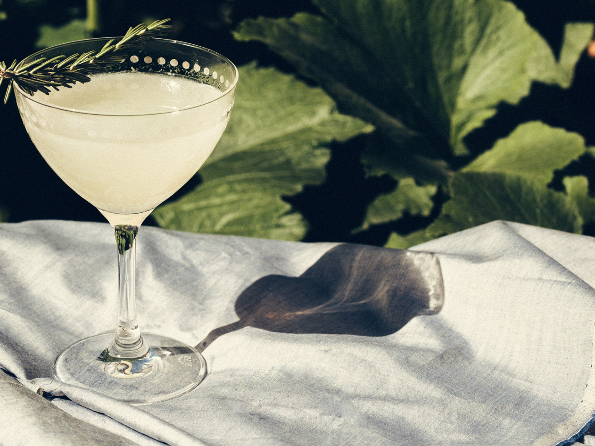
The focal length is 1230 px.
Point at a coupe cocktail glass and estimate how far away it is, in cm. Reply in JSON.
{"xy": [127, 182], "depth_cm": 50.0}
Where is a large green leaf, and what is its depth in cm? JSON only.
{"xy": [412, 54], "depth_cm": 74.2}
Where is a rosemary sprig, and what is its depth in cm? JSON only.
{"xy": [72, 64], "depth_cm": 50.9}
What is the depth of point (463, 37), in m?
0.742
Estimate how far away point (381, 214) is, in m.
0.764
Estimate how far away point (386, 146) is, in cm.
72.3
